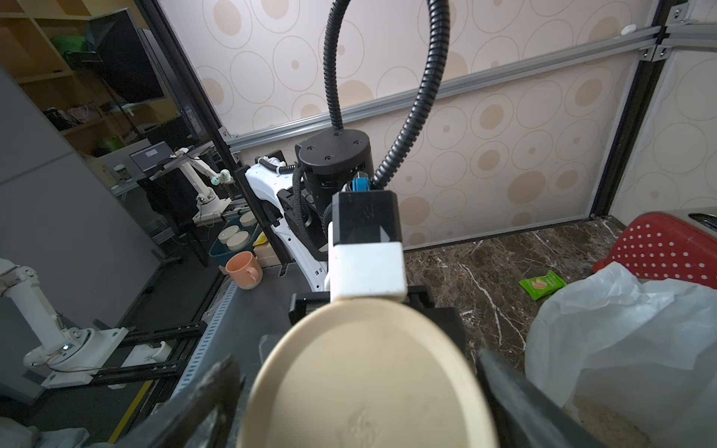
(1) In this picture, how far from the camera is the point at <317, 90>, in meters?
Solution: About 0.609 m
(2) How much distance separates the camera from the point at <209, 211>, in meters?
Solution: About 1.278 m
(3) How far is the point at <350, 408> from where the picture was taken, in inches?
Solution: About 3.2 in
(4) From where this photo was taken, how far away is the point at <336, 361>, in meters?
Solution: About 0.089 m
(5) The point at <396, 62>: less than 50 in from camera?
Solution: Yes
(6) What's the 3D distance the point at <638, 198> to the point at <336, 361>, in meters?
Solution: About 0.947 m
